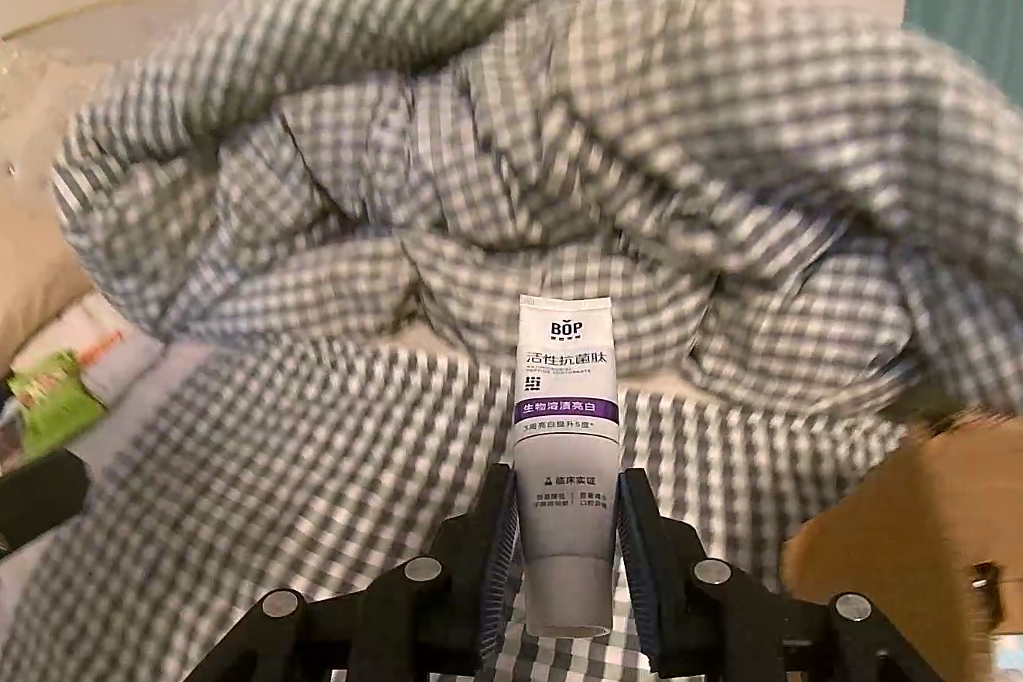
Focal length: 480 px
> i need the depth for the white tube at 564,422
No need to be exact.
~5 inches
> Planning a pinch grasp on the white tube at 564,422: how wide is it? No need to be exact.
~1 inch
